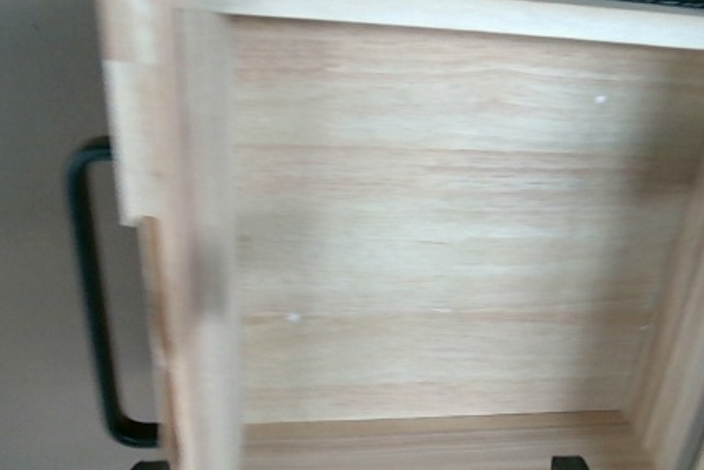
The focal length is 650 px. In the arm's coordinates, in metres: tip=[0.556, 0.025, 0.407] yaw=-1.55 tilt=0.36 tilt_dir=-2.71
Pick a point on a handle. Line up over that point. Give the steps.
Handle: at (128, 430)
Going straight down, the gripper lands at: (321, 157)
Error right in the picture ~ -0.111 m
Error up in the picture ~ -0.122 m
Picture right, in the arm's axes = (cos(yaw), sin(yaw)) = (cos(-1.55), sin(-1.55)) = (0.021, -1.000)
Picture up, in the arm's axes = (-sin(yaw), cos(yaw)) = (1.000, 0.021)
Move = error right * picture right + error up * picture up = -0.111 * (0.021, -1.000) + (-0.122) * (1.000, 0.021) = (-0.124, 0.108) m
New position = tip + move = (0.556, 0.025) + (-0.124, 0.108) = (0.432, 0.133) m
Distance to move = sqrt((-0.124)**2 + 0.108**2) = 0.164 m
Lined up before moving (within 0.02 m)? 0.164 >= 0.02, so no
